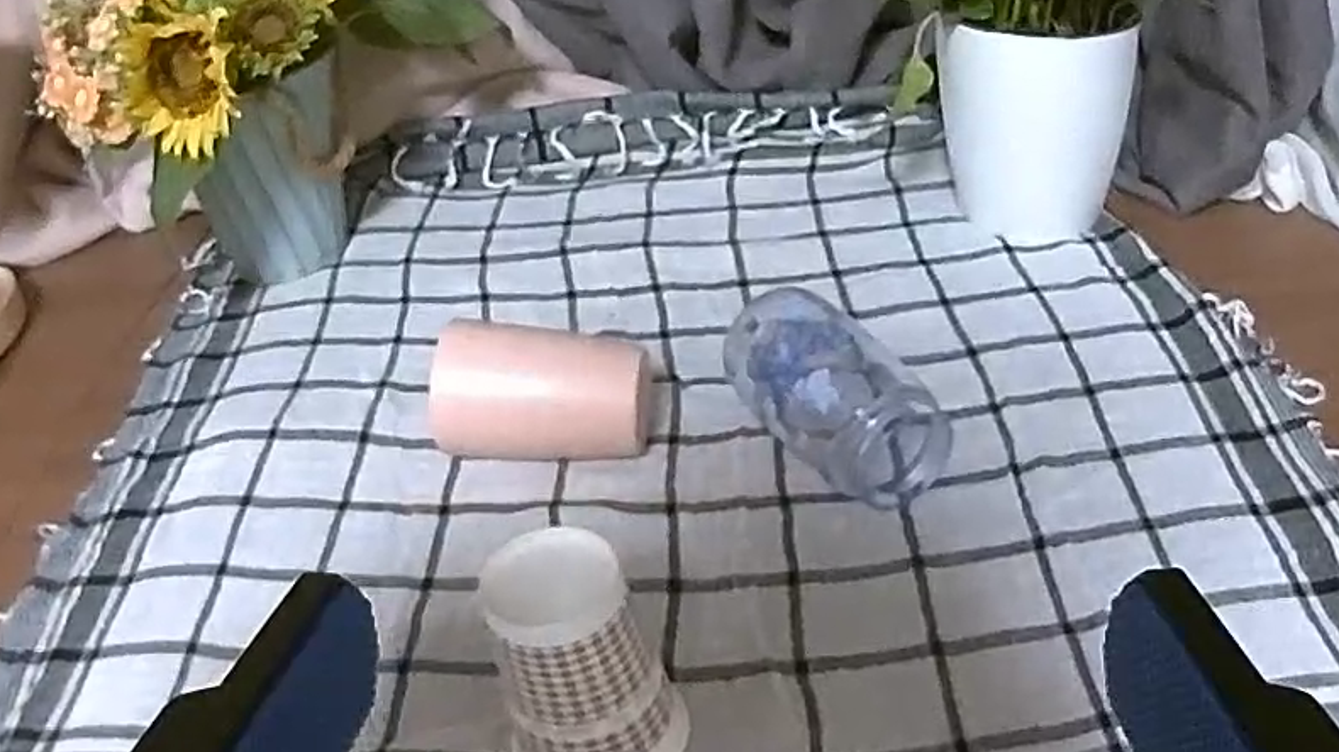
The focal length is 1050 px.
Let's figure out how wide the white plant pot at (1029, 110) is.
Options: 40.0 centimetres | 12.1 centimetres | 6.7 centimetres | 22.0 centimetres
12.1 centimetres
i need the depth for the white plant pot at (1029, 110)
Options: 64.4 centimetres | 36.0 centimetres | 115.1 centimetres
64.4 centimetres
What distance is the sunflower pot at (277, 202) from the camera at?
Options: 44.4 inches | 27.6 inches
27.6 inches
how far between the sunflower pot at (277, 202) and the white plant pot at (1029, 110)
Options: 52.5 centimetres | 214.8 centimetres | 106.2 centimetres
52.5 centimetres
